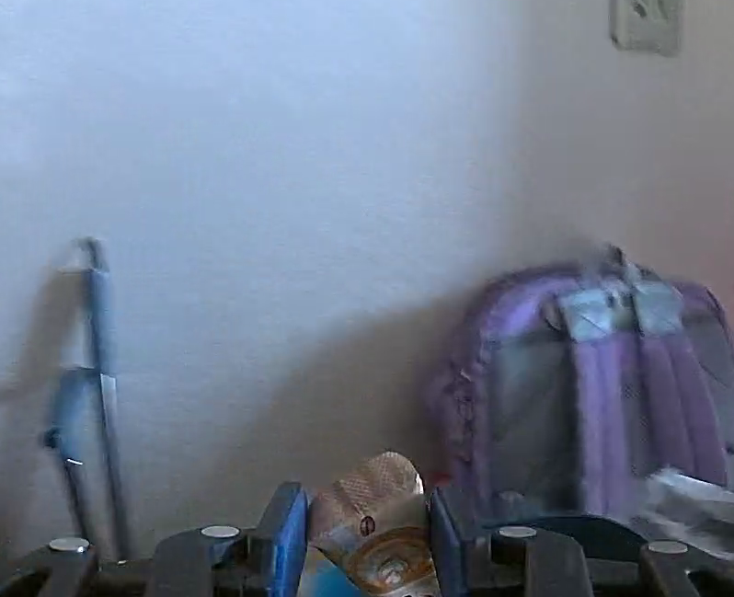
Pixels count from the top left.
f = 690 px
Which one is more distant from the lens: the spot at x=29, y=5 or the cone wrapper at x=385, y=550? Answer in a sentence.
For the spot at x=29, y=5 versus the cone wrapper at x=385, y=550, the deeper object is the spot at x=29, y=5.
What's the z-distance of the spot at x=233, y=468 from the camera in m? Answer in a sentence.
The photo places the spot at x=233, y=468 at a depth of 0.65 m.
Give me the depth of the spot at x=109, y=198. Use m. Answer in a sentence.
Looking through the camera, the spot at x=109, y=198 is about 0.54 m away.
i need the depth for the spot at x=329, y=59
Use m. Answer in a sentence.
The z-distance from the camera to the spot at x=329, y=59 is 0.56 m.
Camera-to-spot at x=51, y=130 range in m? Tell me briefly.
The spot at x=51, y=130 is at a depth of 0.51 m.
